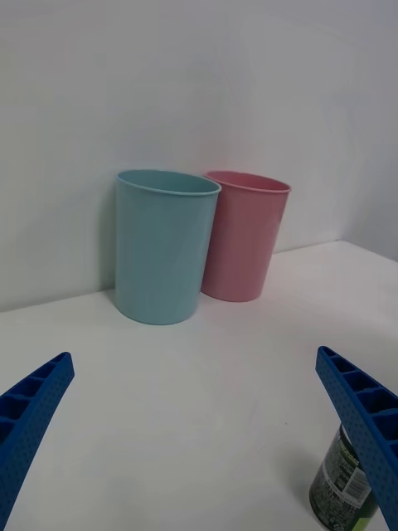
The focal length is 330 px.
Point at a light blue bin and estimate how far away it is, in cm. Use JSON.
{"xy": [162, 233], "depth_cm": 46.8}
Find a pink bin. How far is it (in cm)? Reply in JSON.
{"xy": [248, 218], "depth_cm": 56.5}
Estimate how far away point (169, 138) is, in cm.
57.4
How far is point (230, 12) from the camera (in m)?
0.543
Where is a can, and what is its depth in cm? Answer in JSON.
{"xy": [340, 493], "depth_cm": 27.4}
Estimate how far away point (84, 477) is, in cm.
30.8
